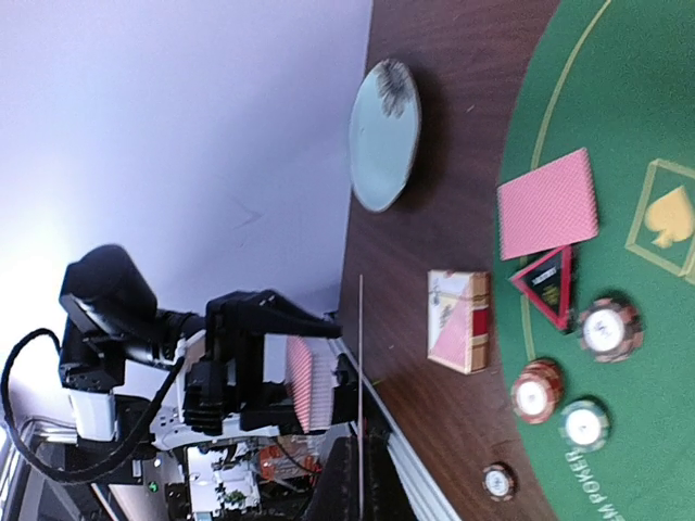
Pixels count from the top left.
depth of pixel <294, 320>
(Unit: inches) 11.0 inches
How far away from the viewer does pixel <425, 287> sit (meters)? 0.409 meters
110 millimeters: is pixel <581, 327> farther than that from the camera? yes
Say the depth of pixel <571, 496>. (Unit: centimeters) 20.5 centimeters
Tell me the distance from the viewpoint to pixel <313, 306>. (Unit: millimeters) 739 millimeters
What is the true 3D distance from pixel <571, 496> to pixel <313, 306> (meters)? 0.594 meters
